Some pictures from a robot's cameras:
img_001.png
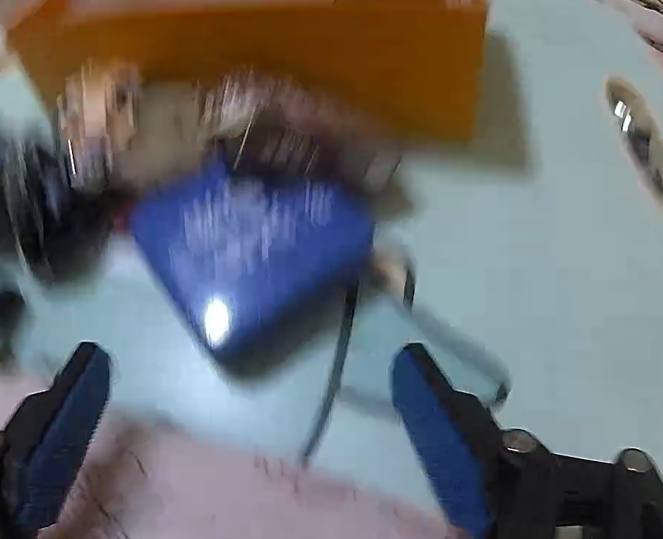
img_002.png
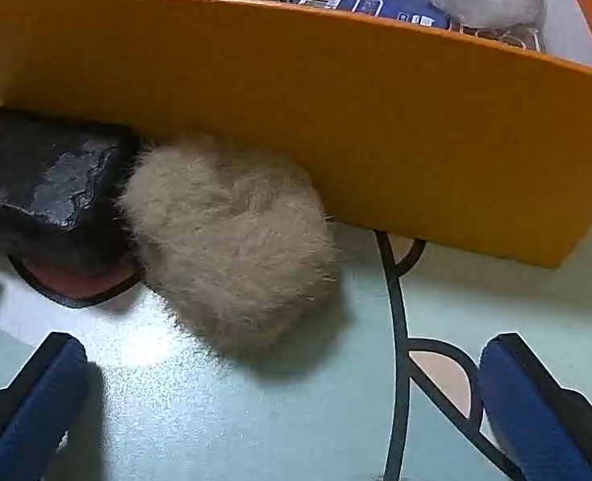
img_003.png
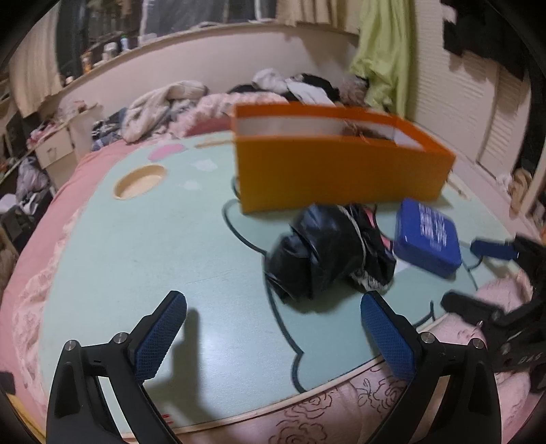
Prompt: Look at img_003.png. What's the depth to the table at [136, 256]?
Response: ~15.2 cm

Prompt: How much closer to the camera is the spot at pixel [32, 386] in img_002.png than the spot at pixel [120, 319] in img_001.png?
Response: 6.7 cm

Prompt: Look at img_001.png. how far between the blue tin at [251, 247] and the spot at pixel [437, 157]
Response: ~9.6 cm

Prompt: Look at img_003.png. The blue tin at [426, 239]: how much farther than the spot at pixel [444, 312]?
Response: ~2.9 cm

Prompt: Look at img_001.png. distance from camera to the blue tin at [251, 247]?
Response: ~14.2 cm

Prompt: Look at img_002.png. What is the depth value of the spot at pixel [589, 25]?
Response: ~12.8 cm

